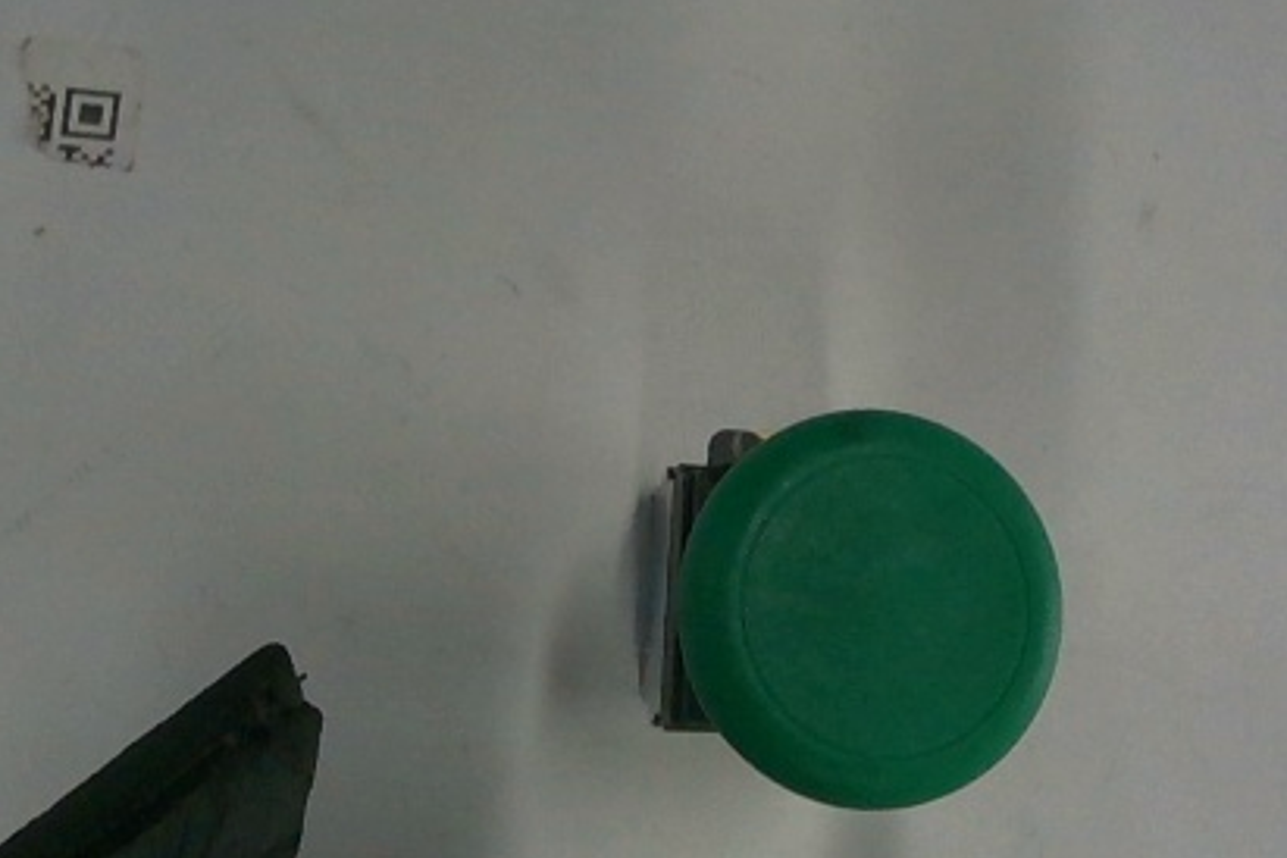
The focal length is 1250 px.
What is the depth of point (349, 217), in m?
0.189
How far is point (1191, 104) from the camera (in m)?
0.214
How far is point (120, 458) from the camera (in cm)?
17.9
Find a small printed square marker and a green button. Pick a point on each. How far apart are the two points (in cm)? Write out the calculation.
Small printed square marker: at (86, 114), depth ≈ 18.7 cm
Green button: at (872, 612), depth ≈ 11.6 cm
Offset in the image plane ≈ 12.5 cm
Depth offset = 18.7 - 11.6 = 7.1 cm
Straight-line distance = √(offset in the image plane² + depth offset²) = √(12.5² + 7.1²) = 14.4 cm
